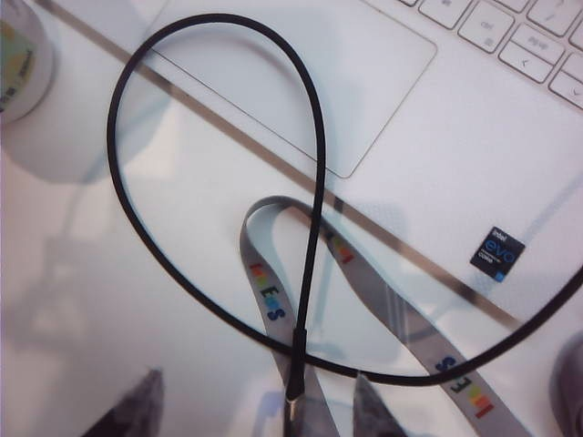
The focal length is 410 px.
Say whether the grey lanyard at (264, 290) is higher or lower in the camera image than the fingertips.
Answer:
higher
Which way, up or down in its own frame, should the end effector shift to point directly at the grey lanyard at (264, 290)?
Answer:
down
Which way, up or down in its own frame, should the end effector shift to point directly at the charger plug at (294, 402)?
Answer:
down
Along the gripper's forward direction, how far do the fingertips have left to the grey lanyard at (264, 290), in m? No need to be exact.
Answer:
~0.07 m
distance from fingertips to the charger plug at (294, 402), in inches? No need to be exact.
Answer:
~3 in
